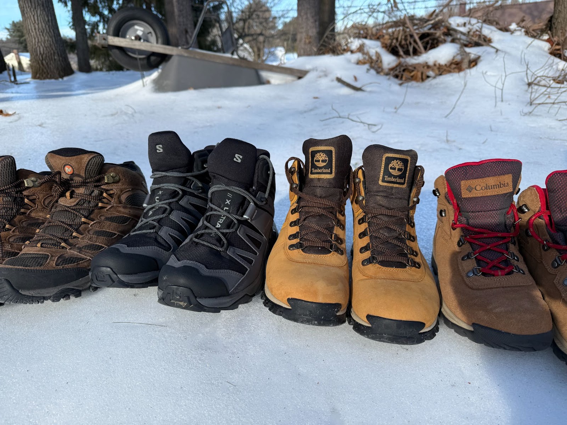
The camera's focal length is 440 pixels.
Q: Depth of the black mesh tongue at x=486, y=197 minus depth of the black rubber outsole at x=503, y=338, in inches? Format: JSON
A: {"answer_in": 3.6}
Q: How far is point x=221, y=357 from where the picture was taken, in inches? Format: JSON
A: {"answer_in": 19.0}
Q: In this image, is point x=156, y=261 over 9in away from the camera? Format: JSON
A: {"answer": true}
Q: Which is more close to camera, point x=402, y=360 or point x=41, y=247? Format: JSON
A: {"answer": "point x=402, y=360"}
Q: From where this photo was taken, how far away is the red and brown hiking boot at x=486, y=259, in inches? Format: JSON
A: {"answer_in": 20.6}
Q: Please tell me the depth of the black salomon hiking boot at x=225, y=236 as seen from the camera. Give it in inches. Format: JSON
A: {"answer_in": 22.8}
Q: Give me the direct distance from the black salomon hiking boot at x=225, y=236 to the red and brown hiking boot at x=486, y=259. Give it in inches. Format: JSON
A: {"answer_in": 12.8}
